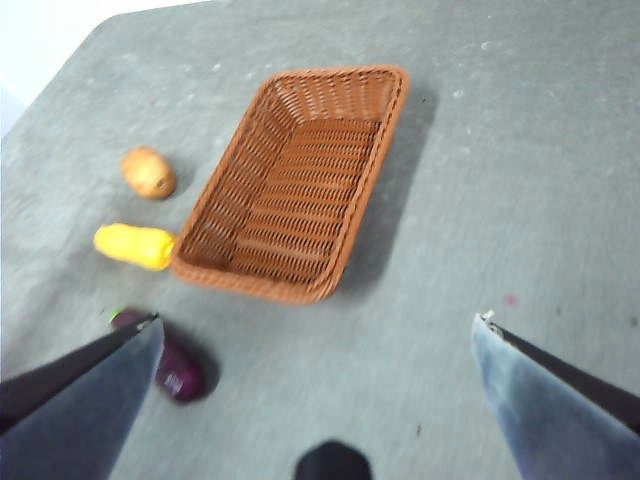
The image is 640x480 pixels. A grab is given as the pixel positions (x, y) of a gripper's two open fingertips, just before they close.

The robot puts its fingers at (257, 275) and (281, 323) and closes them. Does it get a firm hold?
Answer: No

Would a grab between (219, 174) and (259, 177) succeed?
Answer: Yes

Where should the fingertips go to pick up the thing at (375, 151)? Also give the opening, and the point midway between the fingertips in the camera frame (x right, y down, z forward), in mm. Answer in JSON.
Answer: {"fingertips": [[259, 329], [277, 269]], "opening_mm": 62, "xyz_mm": [-56, 57, 430]}

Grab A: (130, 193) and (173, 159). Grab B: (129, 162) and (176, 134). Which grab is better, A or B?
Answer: A

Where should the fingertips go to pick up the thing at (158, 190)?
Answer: [[130, 196], [173, 156]]

